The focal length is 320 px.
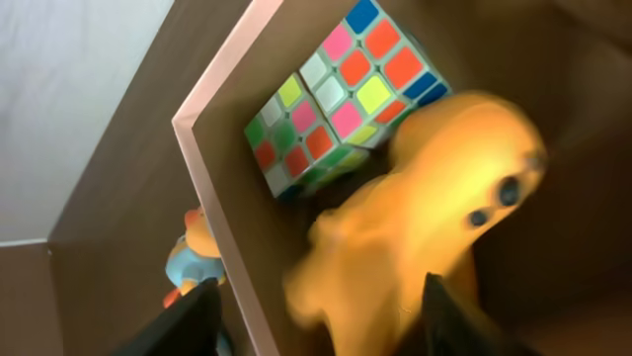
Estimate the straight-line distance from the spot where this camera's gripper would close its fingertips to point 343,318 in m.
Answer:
0.057

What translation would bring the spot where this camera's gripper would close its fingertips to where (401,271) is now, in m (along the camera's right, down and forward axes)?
(0.038, 0.006, 0.043)

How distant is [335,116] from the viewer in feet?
0.578

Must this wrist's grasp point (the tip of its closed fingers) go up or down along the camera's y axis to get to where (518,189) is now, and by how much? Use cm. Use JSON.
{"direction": "up", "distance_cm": 3.0}

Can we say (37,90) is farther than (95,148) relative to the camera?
No

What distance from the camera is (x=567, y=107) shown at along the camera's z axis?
158mm

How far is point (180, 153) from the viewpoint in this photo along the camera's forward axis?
387 mm

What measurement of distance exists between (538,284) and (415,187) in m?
0.092

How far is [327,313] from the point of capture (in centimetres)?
14.7

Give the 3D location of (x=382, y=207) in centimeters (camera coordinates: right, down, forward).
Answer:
(3.1, 1.4, 14.4)

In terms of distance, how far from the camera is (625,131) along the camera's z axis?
0.478ft

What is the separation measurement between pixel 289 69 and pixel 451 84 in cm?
9.9

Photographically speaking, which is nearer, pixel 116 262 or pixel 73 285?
pixel 116 262

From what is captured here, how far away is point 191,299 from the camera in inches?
3.03

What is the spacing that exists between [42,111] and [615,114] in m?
0.606

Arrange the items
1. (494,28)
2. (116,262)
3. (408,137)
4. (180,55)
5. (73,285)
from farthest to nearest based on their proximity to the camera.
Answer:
(73,285) > (116,262) > (180,55) > (494,28) > (408,137)

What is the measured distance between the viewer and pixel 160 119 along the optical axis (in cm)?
41.6

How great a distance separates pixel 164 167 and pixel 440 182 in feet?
1.210

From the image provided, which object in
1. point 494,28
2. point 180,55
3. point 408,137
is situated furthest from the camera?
point 180,55

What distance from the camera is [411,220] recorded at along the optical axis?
0.452ft

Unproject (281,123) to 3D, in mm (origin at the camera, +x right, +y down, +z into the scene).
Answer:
(-19, -33, 200)

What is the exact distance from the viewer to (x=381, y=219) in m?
0.143

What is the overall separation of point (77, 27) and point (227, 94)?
316 mm

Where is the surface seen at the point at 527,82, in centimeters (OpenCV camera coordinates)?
(11.4, -5.0, 16.8)

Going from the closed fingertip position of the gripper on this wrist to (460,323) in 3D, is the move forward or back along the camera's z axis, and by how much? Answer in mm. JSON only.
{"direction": "back", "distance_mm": 29}

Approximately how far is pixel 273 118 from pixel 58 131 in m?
0.464

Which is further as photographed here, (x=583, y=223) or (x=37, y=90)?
(x=37, y=90)
